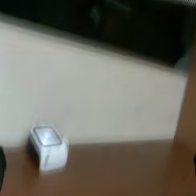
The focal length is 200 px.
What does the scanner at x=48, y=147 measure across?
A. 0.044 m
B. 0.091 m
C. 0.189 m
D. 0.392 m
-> B. 0.091 m
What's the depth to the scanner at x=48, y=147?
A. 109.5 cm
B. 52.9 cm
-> B. 52.9 cm
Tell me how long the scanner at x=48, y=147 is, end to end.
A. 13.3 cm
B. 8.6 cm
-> A. 13.3 cm
